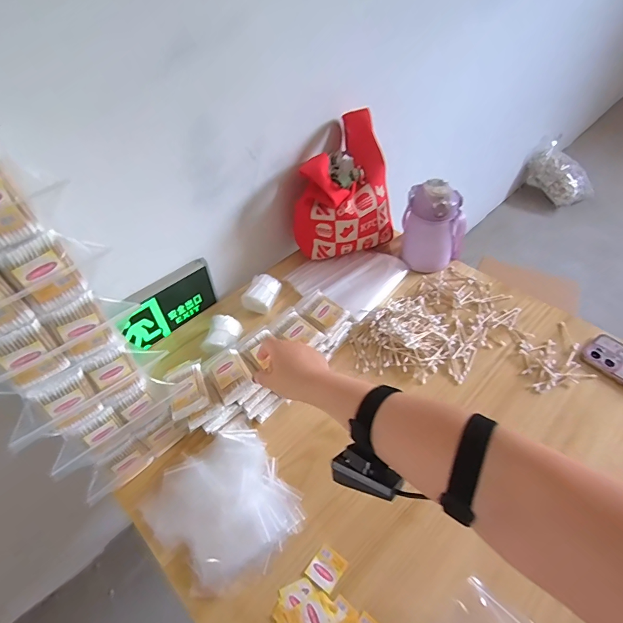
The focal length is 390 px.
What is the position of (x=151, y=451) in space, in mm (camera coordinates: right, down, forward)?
(-237, 208, 571)

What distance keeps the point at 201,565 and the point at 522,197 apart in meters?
2.189

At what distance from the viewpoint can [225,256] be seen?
77.9 centimetres

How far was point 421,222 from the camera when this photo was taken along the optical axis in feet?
2.657

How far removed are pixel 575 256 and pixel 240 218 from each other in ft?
5.258

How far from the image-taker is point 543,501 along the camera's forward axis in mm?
246

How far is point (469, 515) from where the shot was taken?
291 mm

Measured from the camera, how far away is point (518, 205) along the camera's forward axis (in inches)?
80.01

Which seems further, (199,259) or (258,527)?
(199,259)

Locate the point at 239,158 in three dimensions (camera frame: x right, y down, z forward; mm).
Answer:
(-134, -281, 734)

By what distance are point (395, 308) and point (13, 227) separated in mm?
579

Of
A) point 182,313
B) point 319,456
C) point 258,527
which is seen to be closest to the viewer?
point 258,527

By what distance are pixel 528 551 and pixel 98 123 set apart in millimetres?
777

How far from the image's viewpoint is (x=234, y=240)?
0.778 m

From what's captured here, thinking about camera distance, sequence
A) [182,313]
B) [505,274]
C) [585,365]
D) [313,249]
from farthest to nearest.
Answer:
[505,274] > [313,249] > [182,313] > [585,365]

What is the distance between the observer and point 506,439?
0.278m

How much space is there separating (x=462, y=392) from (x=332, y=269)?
38.0 centimetres

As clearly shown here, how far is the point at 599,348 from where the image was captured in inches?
26.44

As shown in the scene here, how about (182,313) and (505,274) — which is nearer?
(182,313)

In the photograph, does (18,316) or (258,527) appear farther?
(258,527)

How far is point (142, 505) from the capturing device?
0.546 meters

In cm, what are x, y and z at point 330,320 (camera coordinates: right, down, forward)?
(3.3, 1.6, 65.5)

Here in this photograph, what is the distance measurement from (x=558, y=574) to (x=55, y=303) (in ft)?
1.570
